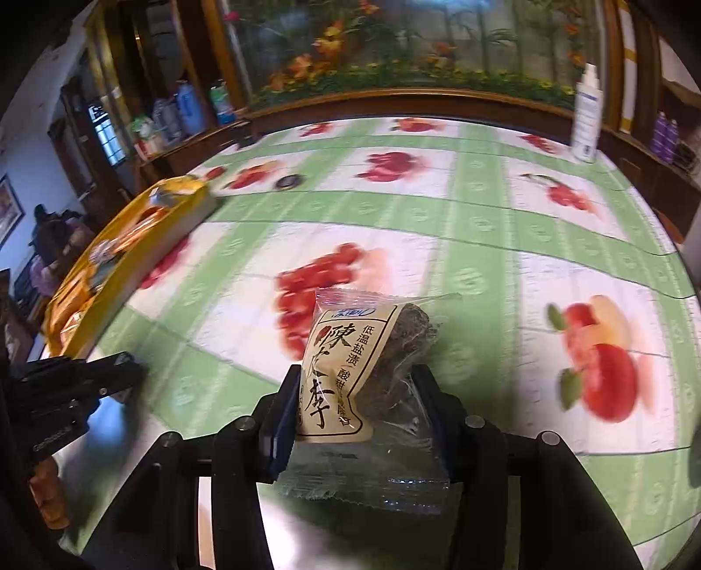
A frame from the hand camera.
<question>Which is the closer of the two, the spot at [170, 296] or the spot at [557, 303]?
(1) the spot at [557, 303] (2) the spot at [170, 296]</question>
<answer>1</answer>
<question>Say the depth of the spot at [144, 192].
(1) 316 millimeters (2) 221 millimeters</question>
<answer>1</answer>
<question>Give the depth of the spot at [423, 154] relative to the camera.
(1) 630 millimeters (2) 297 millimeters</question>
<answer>2</answer>
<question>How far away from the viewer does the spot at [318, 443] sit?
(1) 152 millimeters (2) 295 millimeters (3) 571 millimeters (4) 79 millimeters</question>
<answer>4</answer>
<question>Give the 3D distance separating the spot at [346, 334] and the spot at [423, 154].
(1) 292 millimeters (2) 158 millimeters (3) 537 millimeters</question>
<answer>1</answer>
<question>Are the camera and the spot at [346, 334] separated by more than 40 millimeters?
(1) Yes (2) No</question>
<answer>1</answer>
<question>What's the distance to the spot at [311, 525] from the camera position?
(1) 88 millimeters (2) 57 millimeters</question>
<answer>1</answer>
